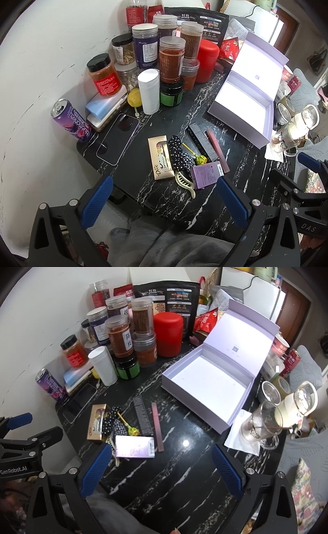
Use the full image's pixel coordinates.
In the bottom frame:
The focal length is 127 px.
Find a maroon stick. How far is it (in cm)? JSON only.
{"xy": [157, 427], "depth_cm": 30.9}
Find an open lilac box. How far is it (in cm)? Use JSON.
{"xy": [207, 383], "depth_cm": 37.7}
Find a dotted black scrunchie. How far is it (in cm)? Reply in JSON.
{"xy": [112, 423], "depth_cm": 29.4}
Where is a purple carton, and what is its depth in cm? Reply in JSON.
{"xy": [134, 446], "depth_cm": 27.1}
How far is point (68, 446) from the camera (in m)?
0.56
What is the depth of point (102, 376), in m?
0.35
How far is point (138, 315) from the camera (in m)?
0.27
